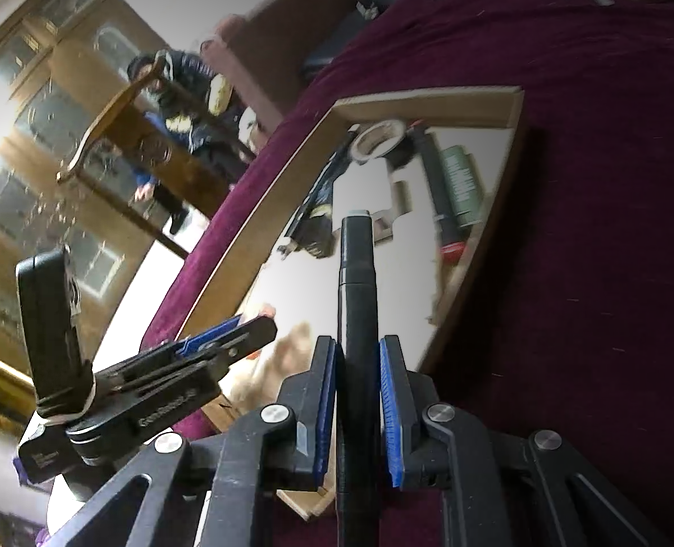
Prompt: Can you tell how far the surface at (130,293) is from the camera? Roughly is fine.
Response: 2.46 m

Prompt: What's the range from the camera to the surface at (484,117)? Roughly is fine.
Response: 0.24 m

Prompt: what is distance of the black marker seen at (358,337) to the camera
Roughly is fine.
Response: 0.12 m

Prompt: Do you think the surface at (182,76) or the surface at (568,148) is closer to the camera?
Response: the surface at (568,148)

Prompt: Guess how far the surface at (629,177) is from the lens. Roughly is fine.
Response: 0.16 m

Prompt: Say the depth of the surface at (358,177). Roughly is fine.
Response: 0.26 m

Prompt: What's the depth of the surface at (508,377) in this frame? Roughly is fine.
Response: 0.16 m

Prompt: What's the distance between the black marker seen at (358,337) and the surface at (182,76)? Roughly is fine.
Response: 1.94 m

